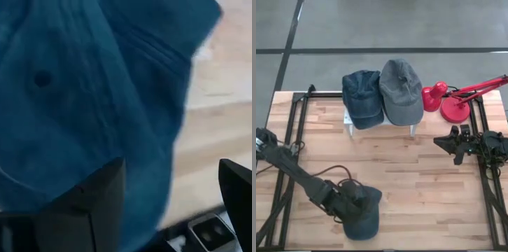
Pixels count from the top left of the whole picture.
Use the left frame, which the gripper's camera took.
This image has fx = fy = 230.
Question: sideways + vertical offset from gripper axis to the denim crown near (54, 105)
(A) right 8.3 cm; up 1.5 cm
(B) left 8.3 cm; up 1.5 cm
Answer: (B) left 8.3 cm; up 1.5 cm

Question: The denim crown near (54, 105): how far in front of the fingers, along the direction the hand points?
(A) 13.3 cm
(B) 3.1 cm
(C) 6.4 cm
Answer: (C) 6.4 cm

